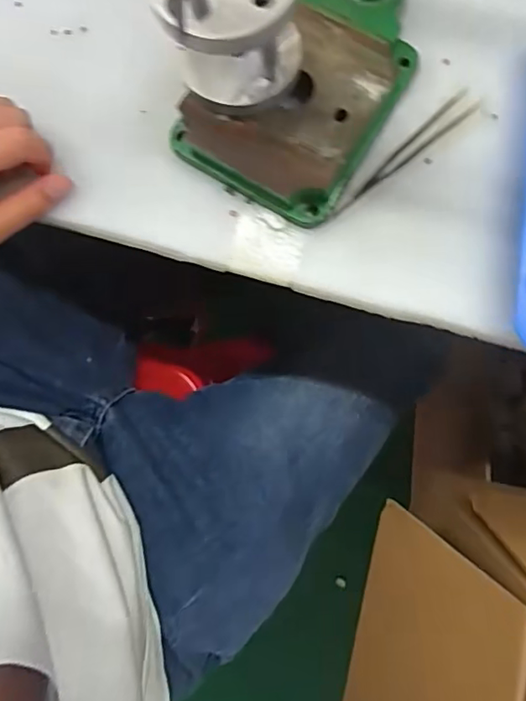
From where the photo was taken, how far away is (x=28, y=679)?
0.272 m

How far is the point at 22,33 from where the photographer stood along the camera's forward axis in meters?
0.359

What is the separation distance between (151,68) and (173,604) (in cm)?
40.6

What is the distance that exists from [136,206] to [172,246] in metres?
0.035

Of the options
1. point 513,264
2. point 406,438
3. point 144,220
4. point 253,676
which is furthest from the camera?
point 406,438

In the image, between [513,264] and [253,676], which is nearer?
[513,264]

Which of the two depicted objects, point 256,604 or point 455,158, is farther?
point 256,604

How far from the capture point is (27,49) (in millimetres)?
360

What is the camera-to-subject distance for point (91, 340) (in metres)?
0.537

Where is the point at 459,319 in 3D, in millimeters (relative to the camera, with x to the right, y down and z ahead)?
(120, -22, 317)

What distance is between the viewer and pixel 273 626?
61.4 centimetres

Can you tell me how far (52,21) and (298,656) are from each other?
58.5cm

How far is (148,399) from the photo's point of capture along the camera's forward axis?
0.559 m

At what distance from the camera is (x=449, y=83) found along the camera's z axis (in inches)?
12.81

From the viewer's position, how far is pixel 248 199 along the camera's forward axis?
1.109 feet

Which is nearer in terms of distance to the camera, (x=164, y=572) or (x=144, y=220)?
(x=144, y=220)

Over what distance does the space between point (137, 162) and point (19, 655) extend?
25.3cm

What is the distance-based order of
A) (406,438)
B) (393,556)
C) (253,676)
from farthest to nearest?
(406,438) > (253,676) > (393,556)

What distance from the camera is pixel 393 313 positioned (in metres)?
0.330

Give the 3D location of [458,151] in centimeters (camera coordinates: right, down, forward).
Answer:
(13.1, -13.3, 32.2)

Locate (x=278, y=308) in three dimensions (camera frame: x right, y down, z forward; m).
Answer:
(0.027, -0.068, 0.754)

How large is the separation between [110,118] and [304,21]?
146mm

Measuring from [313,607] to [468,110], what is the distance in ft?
1.692
